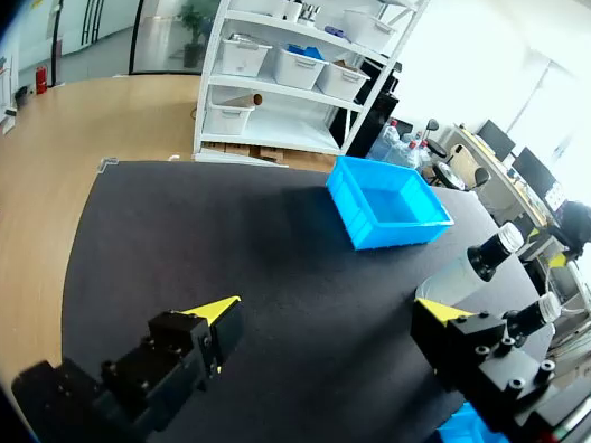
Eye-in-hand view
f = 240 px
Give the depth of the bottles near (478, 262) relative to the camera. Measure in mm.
251 mm
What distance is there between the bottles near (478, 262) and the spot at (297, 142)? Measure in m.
1.564 m
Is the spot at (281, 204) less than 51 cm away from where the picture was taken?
yes
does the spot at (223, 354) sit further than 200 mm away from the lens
no
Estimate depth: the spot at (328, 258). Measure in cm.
35.1 cm
